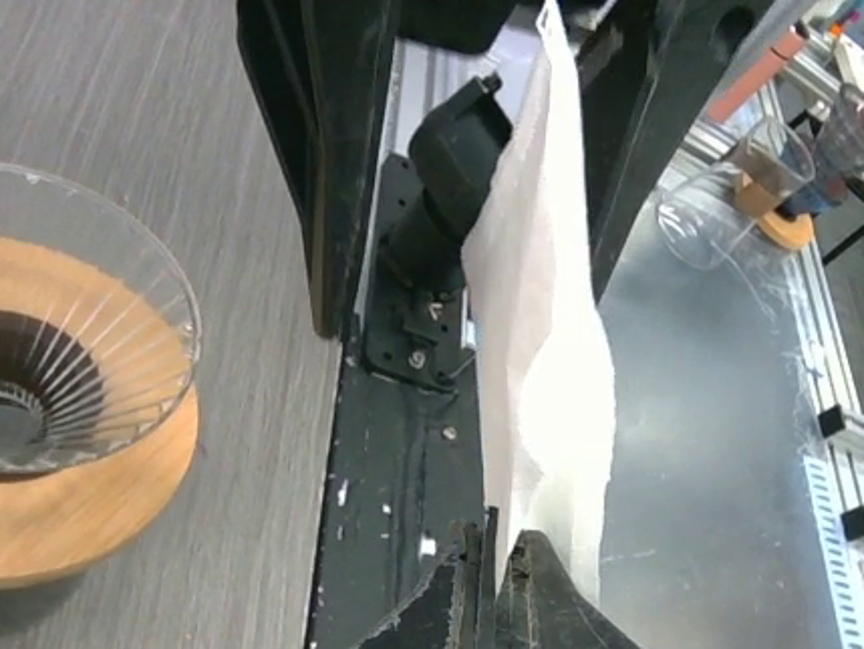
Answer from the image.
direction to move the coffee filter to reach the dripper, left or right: left
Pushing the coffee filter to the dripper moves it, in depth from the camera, farther
